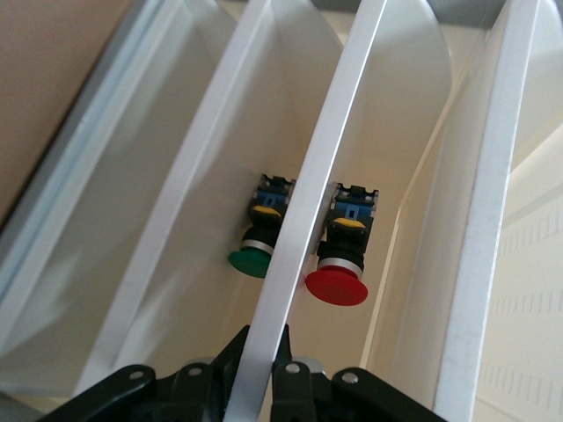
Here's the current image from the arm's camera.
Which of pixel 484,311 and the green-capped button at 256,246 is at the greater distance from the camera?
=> The green-capped button at 256,246.
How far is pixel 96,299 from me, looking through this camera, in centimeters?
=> 21.2 centimeters.
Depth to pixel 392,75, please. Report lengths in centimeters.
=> 22.7 centimeters.
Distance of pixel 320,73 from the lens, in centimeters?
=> 24.1 centimeters.
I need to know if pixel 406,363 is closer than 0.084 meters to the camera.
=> No.
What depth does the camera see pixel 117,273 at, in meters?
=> 0.223 meters.
